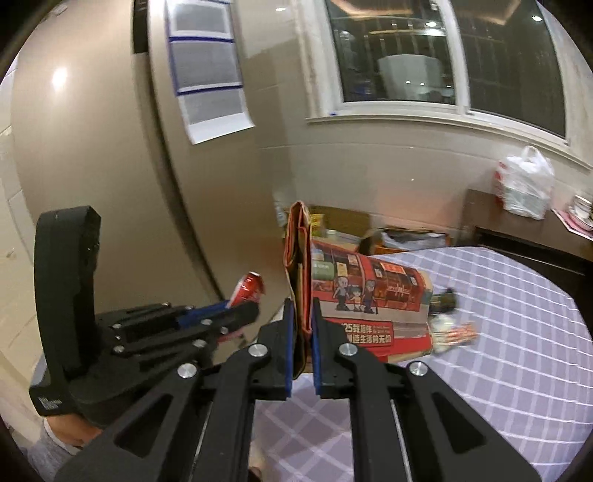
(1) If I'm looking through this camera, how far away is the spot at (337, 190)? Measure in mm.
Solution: Roughly 1279 millimetres.
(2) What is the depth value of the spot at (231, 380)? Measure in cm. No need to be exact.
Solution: The camera is 6 centimetres from the spot at (231, 380).
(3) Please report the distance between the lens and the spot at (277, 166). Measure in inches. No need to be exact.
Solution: 56 inches.
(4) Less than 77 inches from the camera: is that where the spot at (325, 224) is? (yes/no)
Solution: yes
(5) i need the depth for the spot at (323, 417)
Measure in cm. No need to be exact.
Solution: Looks like 20 centimetres.
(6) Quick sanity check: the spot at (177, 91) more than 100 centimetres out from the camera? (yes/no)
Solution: no
